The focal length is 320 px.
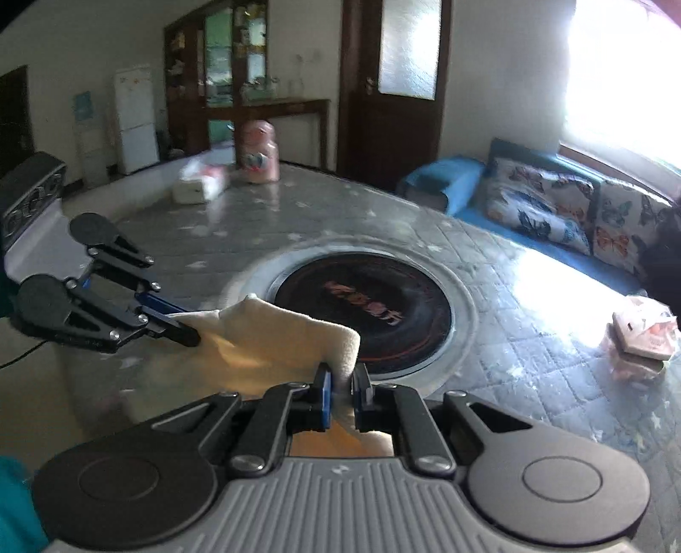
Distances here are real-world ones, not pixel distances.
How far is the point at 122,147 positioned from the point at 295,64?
2.37 meters

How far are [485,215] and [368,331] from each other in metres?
1.33

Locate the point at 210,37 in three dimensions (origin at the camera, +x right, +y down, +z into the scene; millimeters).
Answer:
(-1649, -3274, 2757)

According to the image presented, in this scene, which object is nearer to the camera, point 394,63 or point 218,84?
point 394,63

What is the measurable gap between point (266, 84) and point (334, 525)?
2.84 m

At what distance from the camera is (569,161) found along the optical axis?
135.7 centimetres

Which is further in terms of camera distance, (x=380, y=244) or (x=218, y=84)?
(x=218, y=84)

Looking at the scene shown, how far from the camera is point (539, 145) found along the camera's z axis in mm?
1465

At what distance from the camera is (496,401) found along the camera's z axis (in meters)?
0.27

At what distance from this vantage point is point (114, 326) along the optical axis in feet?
0.58

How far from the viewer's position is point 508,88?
140.2 centimetres

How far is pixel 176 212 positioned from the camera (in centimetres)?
59.2

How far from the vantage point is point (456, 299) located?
39.8 centimetres

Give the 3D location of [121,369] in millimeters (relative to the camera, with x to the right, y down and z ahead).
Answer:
(-241, 82, 281)

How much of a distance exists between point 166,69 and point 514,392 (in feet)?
16.05

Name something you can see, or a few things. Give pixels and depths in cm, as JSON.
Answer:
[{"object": "pale packet", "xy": [200, 181], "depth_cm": 60.2}, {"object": "dark round inset", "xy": [366, 323], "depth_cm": 36.2}, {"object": "desk", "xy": [532, 306], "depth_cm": 38.8}, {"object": "pink jar", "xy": [260, 153], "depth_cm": 68.0}]

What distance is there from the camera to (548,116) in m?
1.35

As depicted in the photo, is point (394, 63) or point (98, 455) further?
point (394, 63)
